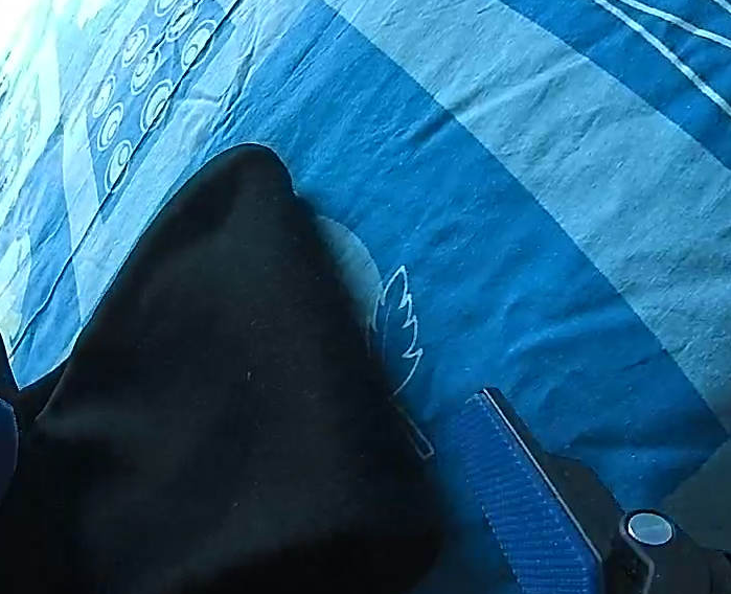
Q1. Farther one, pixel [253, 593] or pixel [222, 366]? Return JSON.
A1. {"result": "pixel [222, 366]"}

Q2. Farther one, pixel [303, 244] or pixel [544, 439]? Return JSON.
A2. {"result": "pixel [303, 244]"}

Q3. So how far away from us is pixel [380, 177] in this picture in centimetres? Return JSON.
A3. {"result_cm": 21.6}

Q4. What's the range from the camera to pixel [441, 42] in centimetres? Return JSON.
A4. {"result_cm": 21.2}

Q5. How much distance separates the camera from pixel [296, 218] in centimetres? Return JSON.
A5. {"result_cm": 21.2}

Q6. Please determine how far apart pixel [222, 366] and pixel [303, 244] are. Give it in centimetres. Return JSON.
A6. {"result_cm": 4.7}

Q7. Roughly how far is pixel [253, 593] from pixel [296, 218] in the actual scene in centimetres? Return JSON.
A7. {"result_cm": 12.0}

